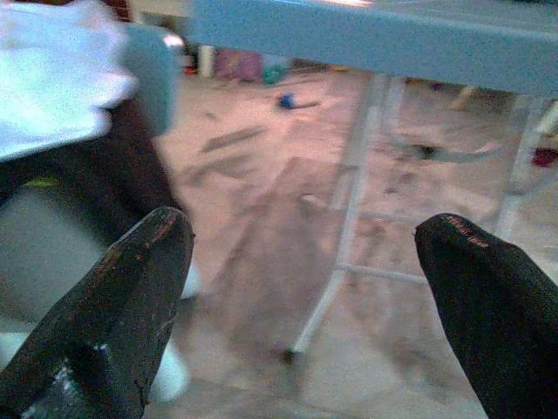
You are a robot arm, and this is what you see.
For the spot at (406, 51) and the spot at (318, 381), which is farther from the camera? The spot at (318, 381)
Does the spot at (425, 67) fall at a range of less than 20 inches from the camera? Yes
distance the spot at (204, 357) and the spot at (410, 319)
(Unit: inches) 20.4 inches
